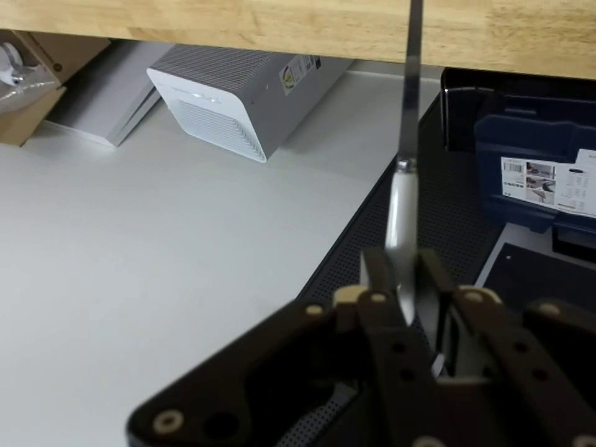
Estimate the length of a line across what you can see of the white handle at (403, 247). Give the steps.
Real span ~ 1.1 cm
Opposite edges: (385, 247), (416, 248)
Span in the image = sqrt((416 - 385)**2 + (248 - 247)**2) = 31 px
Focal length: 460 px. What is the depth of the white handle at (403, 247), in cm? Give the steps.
Depth = focal length * real span / span in the image = 460 * 1.1 / 31 = 16.3 cm
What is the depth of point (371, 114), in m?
1.249
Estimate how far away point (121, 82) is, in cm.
175.7
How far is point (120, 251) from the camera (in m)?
1.287
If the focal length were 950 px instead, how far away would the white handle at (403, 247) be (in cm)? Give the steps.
Depth = focal length * real span / span in the image = 950 * 1.1 / 31 = 33.7 cm
